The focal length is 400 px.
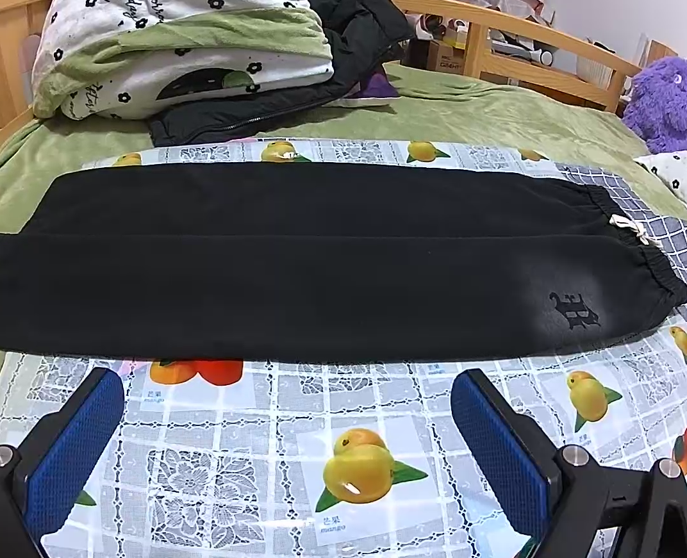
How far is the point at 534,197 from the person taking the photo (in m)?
0.579

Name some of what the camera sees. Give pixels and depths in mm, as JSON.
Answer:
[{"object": "black pants", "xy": [314, 263], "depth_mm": 401}, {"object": "folded flowered quilt", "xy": [179, 13], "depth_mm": 527}, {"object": "black jacket", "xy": [359, 13], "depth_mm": 752}, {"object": "fruit-print cloth", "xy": [359, 460], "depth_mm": 281}, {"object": "green blanket", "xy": [474, 118], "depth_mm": 861}]

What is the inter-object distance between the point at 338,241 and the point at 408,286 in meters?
0.089

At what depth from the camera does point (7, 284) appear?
0.311 meters

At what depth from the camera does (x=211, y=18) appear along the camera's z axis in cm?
53.9

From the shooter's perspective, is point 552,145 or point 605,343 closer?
point 605,343

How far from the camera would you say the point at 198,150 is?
1.904 feet

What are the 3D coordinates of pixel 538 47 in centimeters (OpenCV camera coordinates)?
(119.7, -131.1, 183.6)

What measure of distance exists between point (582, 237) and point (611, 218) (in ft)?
0.444

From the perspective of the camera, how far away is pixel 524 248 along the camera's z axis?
0.453m

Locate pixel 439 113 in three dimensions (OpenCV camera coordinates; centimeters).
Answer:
(23.2, -37.9, 84.9)

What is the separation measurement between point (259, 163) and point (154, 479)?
1.460 feet

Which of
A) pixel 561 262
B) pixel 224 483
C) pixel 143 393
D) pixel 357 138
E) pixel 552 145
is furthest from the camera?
pixel 552 145

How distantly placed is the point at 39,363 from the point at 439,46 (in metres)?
2.035

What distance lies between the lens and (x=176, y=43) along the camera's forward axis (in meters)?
0.538

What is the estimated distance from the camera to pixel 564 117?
1.024 metres

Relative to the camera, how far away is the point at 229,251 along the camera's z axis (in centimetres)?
39.6

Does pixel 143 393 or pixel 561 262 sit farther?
pixel 561 262
